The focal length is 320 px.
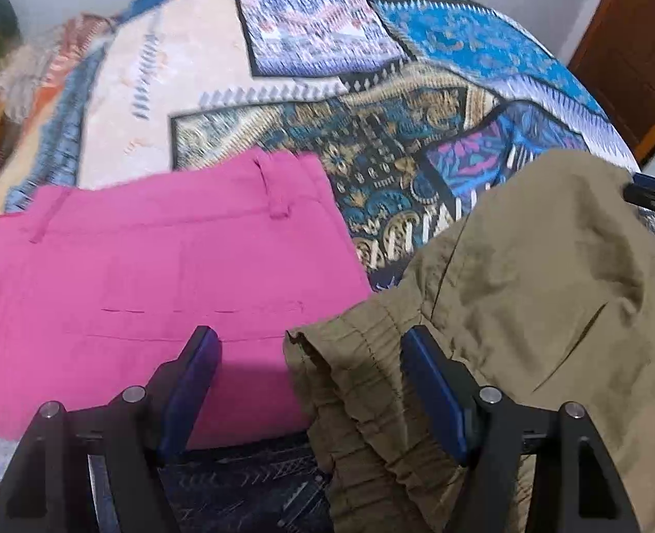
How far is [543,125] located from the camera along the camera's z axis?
0.481 feet

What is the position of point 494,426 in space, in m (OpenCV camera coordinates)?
(0.038, 0.037, 0.058)

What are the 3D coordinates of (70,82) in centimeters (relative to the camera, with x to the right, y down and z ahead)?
(-29.7, -21.1, 22.9)

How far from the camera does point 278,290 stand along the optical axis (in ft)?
0.447

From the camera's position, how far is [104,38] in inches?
9.68

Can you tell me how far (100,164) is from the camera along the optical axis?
0.630ft

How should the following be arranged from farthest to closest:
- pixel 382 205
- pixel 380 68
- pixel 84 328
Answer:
pixel 380 68
pixel 382 205
pixel 84 328

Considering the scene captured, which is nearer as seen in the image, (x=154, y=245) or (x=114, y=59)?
(x=154, y=245)

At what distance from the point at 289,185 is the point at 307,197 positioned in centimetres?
1.2

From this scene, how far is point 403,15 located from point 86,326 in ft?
1.414

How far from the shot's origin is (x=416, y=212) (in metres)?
0.163

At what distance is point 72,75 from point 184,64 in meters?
0.183

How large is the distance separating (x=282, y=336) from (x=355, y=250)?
59mm

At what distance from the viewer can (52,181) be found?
0.181m

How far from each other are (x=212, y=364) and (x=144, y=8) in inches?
17.56

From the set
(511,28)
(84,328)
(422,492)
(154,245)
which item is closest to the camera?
(422,492)

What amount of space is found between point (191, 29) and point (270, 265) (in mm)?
279

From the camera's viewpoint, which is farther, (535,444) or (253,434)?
(253,434)

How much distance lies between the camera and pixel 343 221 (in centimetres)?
17.2

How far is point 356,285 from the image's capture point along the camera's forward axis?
14.4 centimetres

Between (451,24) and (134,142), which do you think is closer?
(134,142)

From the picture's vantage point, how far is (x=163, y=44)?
0.735 ft

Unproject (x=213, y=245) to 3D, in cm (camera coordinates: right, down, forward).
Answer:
(-5.4, -1.0, 14.4)
